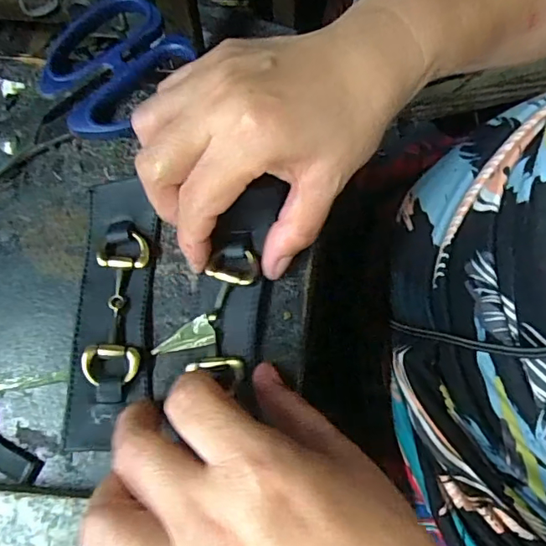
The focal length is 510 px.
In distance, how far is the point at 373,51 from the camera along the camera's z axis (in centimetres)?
21.8

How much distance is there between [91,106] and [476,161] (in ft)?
0.741

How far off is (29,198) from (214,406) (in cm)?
16.5

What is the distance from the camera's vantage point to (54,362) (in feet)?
0.809

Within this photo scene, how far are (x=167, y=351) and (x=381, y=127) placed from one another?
14.3 cm

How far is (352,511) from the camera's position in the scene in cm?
16.7

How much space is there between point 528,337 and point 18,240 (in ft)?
0.826

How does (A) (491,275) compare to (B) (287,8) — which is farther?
(B) (287,8)

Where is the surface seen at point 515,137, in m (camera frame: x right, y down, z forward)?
(0.146, -0.081, 0.305)

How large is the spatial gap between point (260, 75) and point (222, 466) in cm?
15.3

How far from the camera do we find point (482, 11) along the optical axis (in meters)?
0.236

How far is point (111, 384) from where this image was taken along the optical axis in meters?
0.232

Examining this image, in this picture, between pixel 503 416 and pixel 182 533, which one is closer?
pixel 182 533

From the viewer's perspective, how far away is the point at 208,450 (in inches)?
6.91

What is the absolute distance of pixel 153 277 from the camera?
257 millimetres

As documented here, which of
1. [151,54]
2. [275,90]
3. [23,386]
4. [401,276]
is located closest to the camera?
[275,90]

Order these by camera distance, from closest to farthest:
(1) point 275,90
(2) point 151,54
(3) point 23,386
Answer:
(1) point 275,90
(3) point 23,386
(2) point 151,54

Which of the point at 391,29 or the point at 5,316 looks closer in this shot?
the point at 391,29

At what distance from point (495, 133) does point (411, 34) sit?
0.402 feet

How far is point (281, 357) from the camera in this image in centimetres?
24.4

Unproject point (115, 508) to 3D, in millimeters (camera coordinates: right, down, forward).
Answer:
(-54, 81, 174)

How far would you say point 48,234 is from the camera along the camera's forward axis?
0.264 m

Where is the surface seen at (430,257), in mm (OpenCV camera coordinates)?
(93, -9, 300)
